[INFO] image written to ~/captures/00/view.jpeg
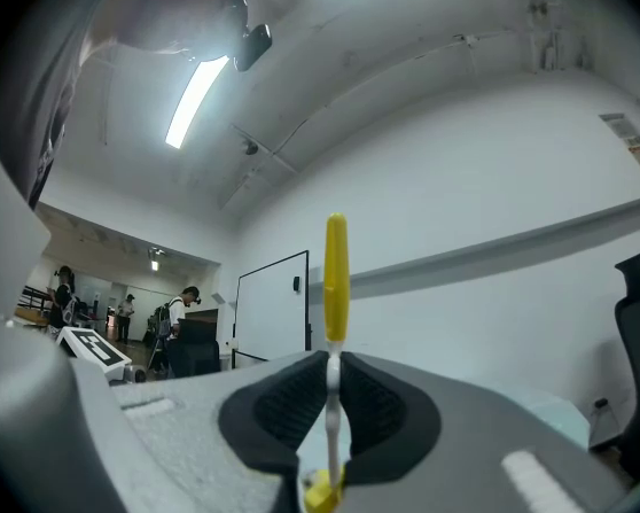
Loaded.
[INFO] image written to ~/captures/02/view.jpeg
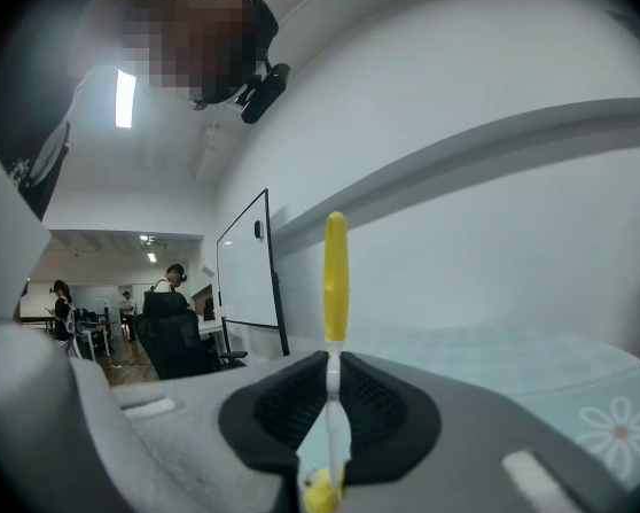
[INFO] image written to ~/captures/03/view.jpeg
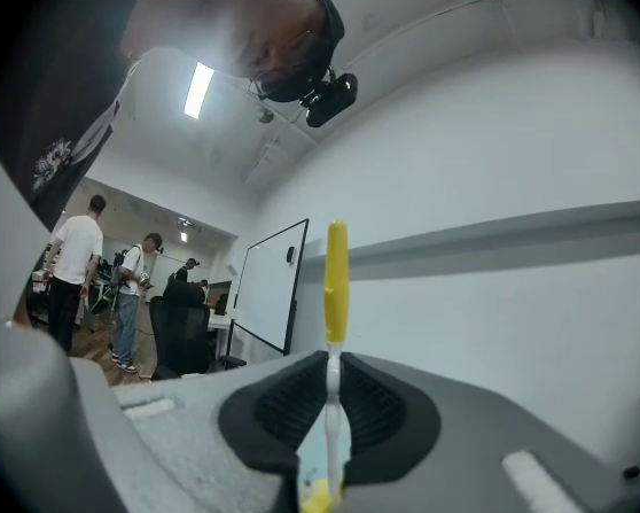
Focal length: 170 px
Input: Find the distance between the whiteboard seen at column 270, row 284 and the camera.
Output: It's about 1.49 m away.
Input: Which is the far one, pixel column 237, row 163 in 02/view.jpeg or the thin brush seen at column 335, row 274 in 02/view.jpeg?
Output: Pixel column 237, row 163 in 02/view.jpeg is the more distant one.
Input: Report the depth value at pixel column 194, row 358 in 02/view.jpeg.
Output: That's 1.18 m.
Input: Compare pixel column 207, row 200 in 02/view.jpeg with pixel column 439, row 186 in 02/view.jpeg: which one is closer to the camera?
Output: Pixel column 439, row 186 in 02/view.jpeg, I think.
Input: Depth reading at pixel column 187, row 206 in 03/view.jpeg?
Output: It's about 2.71 m away.
